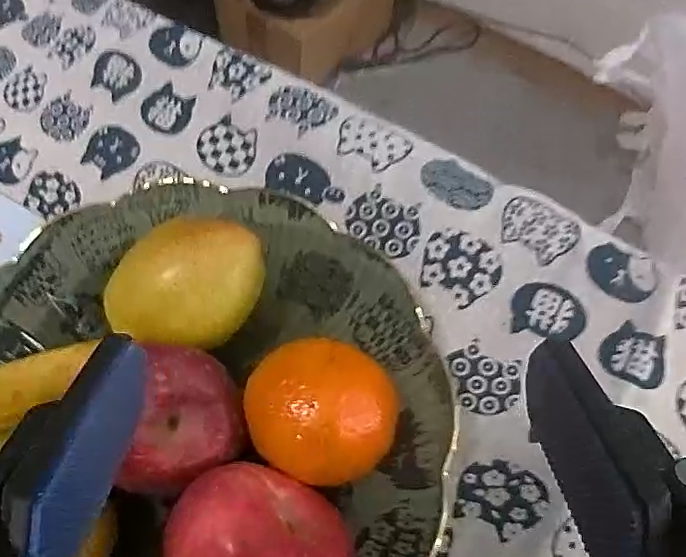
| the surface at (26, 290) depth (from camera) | 30.6 centimetres |
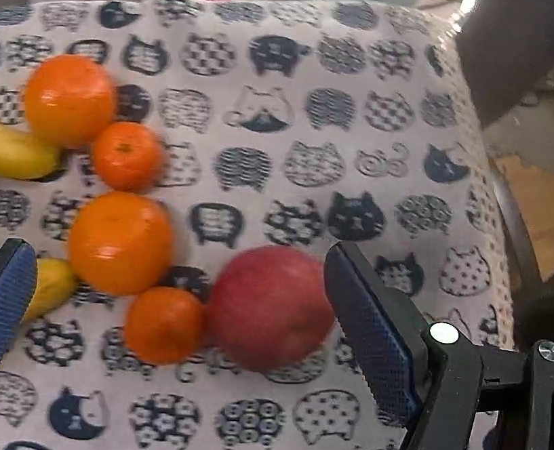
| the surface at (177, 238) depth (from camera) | 27.5 centimetres |
